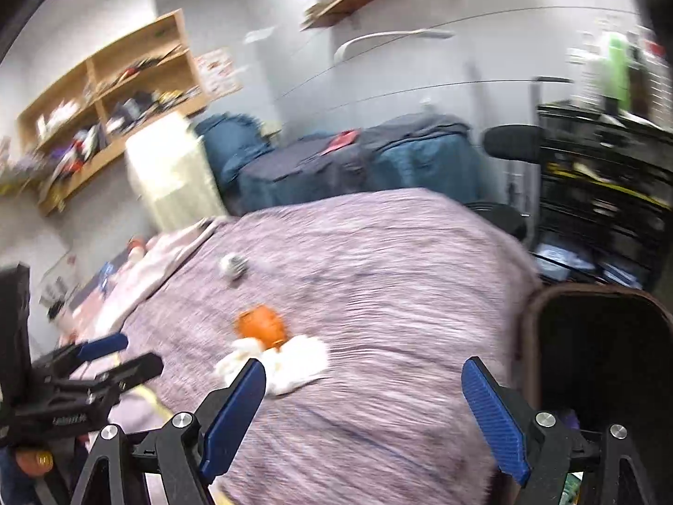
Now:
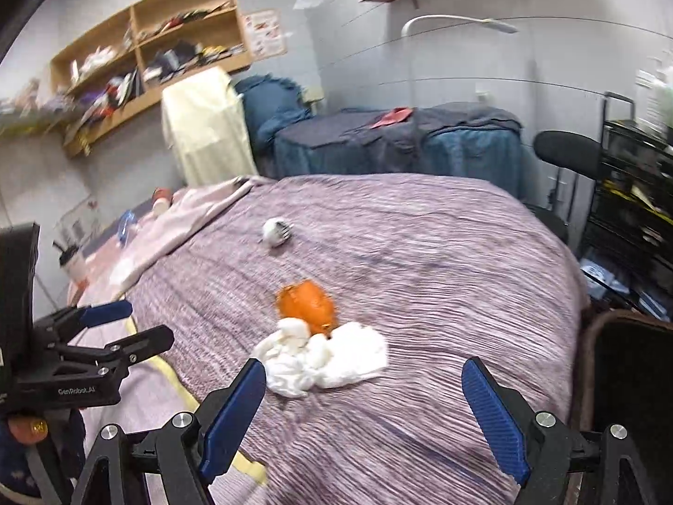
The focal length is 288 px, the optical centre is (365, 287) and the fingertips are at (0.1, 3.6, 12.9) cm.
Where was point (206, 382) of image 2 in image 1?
[182, 400]
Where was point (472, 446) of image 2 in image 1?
[388, 424]
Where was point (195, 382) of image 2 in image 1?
[172, 400]
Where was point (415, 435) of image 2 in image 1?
[336, 419]
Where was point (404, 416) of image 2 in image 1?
[329, 405]
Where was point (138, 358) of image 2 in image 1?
[127, 385]
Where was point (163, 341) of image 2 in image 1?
[151, 368]
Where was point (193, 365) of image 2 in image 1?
[170, 389]
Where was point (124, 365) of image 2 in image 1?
[113, 393]
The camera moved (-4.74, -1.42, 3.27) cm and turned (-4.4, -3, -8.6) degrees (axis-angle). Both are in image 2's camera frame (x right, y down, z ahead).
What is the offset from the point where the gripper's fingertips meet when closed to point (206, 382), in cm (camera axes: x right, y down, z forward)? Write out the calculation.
In image 1: (182, 400)
Lens distortion: too large to triangulate
Depth by eye ≈ 21.0 cm
Right of the camera ≈ -13.7 cm
Down from the camera ≈ 8.2 cm
Offset = (right, down, depth) − fingertips = (-13.7, 8.2, 21.0) − (0.1, 3.6, 12.9) = (-13.8, 4.6, 8.1) cm
If I closed now, would that point be between the fingertips? no
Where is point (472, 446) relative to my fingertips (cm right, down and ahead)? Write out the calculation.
In image 1: (388, 424)
Lens distortion: too large to triangulate
Depth by eye ≈ 13.2 cm
Right of the camera ≈ 5.9 cm
Down from the camera ≈ 8.7 cm
Offset = (right, down, depth) − fingertips = (5.9, 8.7, 13.2) − (0.1, 3.6, 12.9) = (5.8, 5.1, 0.3) cm
If I closed now, would that point be between the fingertips? no
